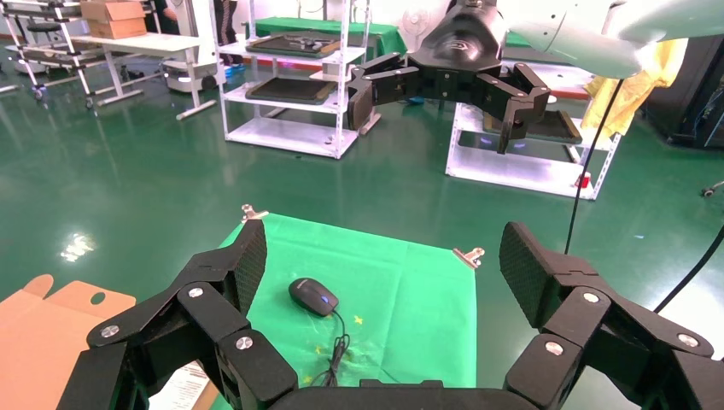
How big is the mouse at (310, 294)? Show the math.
True span: about 10.0 cm
Edge pixels: (293, 281), (331, 311)
Apparent span = sqrt((331 - 293)^2 + (311 - 281)^2) = 48 px
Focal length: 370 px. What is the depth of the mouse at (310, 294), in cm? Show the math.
Distance from the camera = focal length * true span / apparent span = 370 * 10.0 / 48 = 77.1 cm
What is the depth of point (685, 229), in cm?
196.8
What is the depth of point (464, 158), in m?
2.56
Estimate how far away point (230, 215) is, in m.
1.92
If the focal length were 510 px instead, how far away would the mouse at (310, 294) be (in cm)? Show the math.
Distance from the camera = focal length * true span / apparent span = 510 * 10.0 / 48 = 106.2 cm
